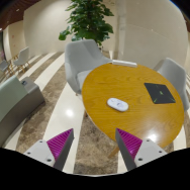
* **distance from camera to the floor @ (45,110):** 131 cm.
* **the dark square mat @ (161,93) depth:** 50 cm.
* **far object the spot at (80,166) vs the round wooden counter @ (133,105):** The spot at (80,166).
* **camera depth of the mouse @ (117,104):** 42 cm.
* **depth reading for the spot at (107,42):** 312 cm.
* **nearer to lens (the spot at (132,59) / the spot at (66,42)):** The spot at (132,59).
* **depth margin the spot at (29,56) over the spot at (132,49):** 253 cm.
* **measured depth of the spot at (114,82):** 58 cm.
